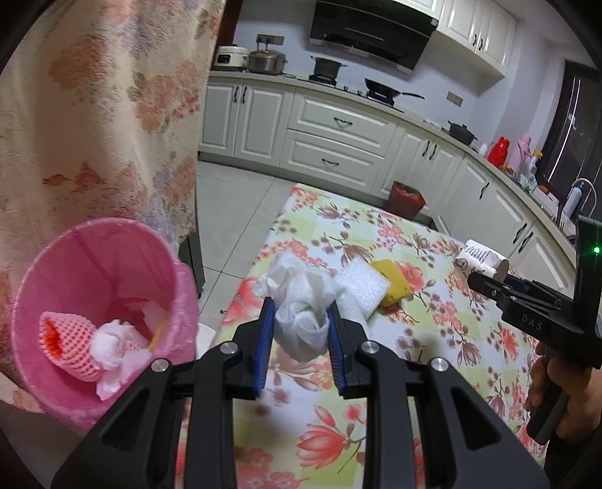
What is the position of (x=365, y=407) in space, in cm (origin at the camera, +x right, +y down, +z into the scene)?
(7.2, 17.5, 20.3)

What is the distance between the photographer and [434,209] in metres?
1.672

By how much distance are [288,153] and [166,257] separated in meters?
1.566

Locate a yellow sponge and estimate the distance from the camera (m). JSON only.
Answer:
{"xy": [393, 288], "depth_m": 0.301}

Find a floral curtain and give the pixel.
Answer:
(94, 113)

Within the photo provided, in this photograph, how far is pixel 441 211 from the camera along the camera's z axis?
5.221 feet

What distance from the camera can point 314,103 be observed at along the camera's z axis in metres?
1.343

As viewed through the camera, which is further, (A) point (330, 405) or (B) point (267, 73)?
(B) point (267, 73)

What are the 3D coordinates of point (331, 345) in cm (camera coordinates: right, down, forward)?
(1.3, 4.0, 8.8)

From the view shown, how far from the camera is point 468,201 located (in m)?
1.238

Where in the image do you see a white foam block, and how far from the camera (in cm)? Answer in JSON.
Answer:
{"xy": [363, 280], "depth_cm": 27.0}

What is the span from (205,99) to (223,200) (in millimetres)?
835

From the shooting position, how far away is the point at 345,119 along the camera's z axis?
138.4 centimetres

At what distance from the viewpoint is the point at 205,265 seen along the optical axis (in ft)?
3.429

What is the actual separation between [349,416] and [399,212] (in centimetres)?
156.3

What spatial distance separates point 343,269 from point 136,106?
40.0 centimetres

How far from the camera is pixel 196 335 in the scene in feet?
0.532

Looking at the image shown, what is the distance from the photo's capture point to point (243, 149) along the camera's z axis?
164.2 centimetres

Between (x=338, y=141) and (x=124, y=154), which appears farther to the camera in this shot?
(x=338, y=141)

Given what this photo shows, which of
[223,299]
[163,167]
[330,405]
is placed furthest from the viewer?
[223,299]

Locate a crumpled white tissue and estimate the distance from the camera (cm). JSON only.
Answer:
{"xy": [303, 305], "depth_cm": 10.4}

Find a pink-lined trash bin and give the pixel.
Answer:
(94, 301)
